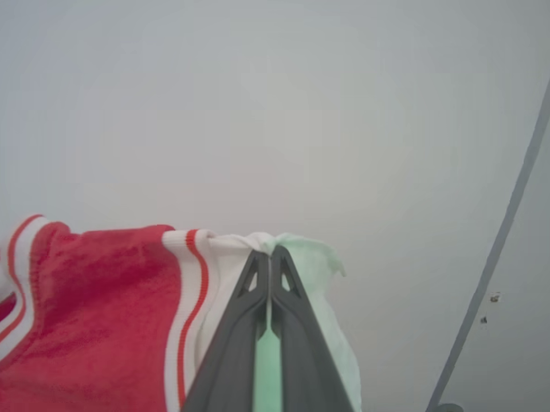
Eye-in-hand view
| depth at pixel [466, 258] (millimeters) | 293 |
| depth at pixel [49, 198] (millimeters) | 364 |
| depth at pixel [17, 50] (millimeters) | 323 |
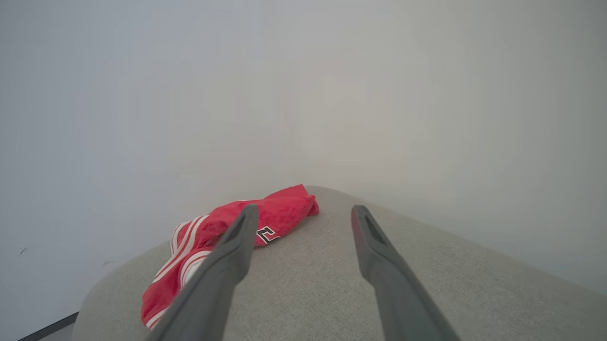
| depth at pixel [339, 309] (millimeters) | 237 |
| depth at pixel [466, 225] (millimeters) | 493 |
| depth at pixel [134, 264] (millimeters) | 431 |
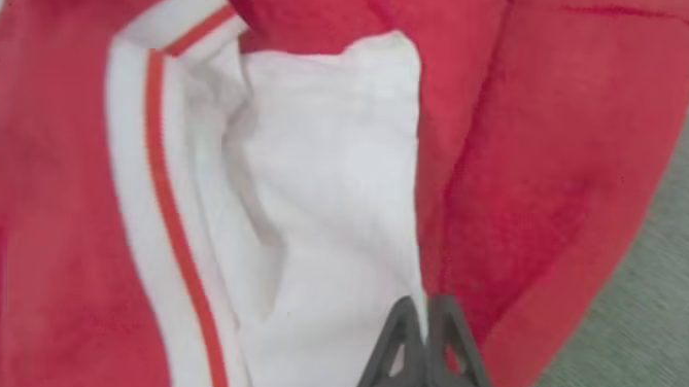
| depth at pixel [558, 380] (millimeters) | 135 |
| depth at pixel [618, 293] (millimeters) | 141 |
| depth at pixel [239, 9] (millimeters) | 175 |
